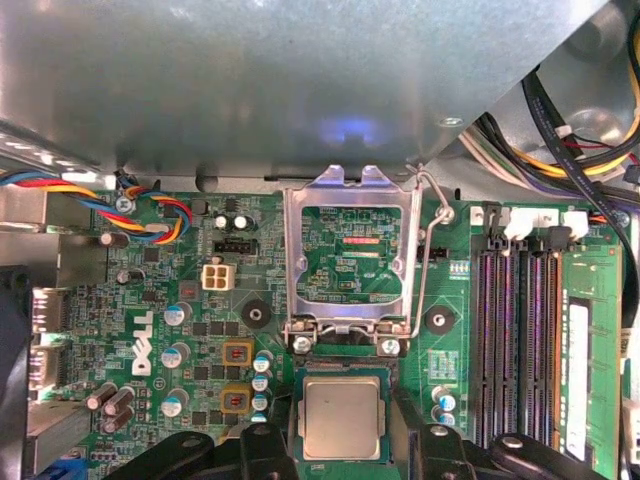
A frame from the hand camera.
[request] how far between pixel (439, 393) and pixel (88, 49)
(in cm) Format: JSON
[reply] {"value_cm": 16.1}
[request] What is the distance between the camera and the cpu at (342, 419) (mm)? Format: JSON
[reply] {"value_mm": 153}
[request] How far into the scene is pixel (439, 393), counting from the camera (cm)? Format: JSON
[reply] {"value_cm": 16.2}
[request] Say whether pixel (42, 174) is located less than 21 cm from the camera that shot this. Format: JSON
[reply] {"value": true}
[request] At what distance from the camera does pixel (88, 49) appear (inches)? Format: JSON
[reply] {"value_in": 2.7}
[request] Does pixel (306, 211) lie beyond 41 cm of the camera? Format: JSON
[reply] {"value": false}
